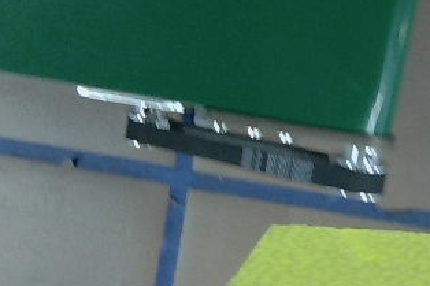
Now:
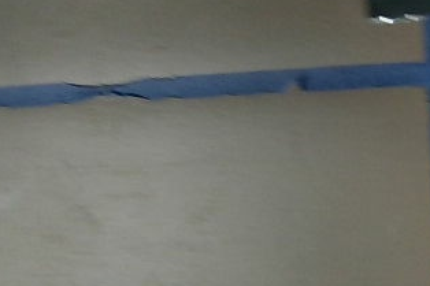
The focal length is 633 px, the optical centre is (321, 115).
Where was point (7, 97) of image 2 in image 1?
out of view
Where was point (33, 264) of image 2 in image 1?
out of view
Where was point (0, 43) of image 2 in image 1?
out of view
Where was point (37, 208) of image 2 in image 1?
out of view
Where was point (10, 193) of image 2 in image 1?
out of view
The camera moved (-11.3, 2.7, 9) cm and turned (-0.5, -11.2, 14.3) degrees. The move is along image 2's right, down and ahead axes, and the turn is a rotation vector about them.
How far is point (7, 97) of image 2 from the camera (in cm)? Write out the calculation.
Match in image 1: out of view, so can't triangulate
Depth by eye ≈ 30.9 cm
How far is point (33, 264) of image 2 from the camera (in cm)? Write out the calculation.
Match in image 1: out of view, so can't triangulate
Depth by eye ≈ 32.3 cm
